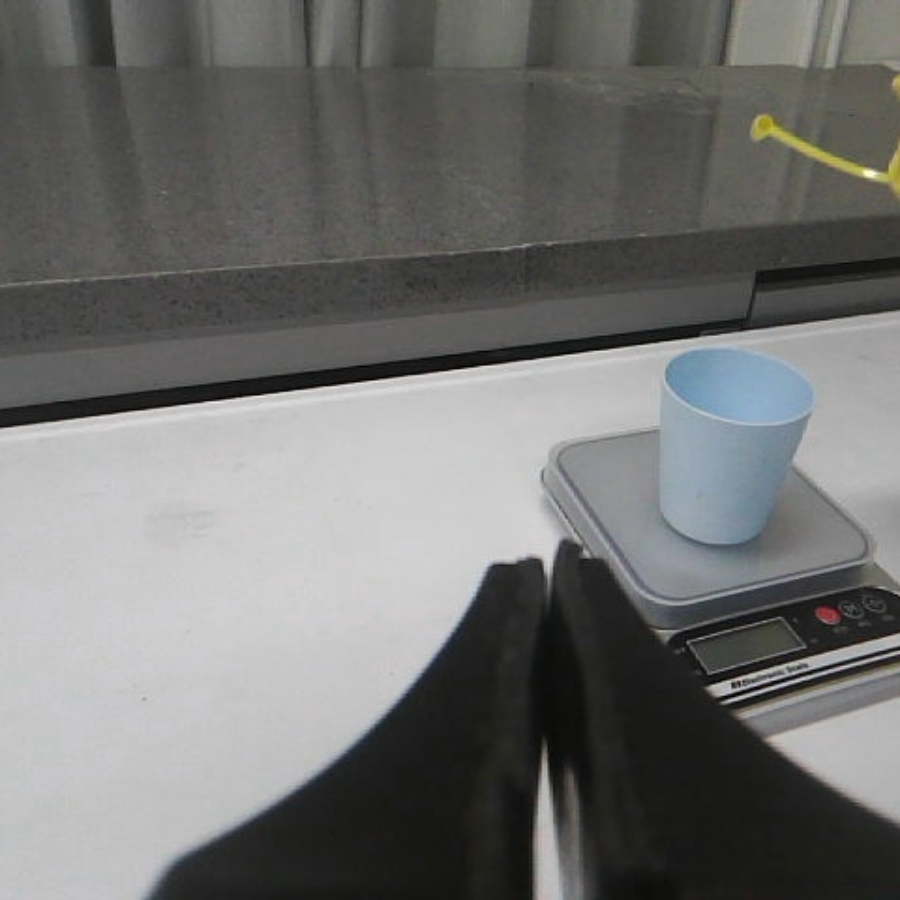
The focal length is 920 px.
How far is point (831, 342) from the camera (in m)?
0.775
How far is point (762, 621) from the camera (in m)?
0.452
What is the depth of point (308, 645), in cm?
44.3
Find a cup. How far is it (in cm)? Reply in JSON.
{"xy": [734, 404], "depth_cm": 49.3}
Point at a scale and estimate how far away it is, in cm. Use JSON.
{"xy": [795, 629], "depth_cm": 44.9}
